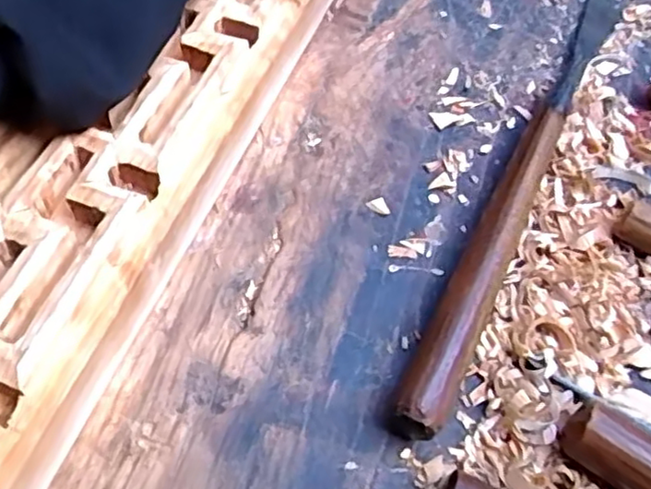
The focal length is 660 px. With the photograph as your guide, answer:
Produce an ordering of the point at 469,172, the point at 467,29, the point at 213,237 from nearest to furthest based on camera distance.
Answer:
the point at 213,237 → the point at 469,172 → the point at 467,29

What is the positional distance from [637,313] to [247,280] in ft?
0.473

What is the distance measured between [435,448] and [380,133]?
0.133 m

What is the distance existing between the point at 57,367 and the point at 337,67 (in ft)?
0.591

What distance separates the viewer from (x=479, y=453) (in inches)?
8.31

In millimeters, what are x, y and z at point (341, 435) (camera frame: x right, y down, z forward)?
(5, 62, 211)

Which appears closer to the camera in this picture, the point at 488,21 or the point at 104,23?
the point at 104,23

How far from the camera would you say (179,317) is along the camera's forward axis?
0.228 metres

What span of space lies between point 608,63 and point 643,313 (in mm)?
134

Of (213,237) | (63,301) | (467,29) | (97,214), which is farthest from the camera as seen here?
(467,29)

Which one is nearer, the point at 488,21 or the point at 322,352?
the point at 322,352

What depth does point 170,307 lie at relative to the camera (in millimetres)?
230

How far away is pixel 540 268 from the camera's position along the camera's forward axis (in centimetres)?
24.8

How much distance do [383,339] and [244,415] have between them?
0.178 ft

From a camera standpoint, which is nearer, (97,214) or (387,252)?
(97,214)

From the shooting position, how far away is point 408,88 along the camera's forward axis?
0.973 ft

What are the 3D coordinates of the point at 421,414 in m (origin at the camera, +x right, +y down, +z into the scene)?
(0.029, 0.051, 0.197)

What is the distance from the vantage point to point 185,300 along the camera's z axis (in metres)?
0.232

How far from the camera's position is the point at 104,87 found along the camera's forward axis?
222 mm

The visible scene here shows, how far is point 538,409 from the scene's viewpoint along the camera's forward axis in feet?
0.713

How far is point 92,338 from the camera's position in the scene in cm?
19.6

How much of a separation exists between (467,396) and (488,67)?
0.531 ft

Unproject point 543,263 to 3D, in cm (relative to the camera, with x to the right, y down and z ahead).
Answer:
(8.3, 0.7, 25.0)
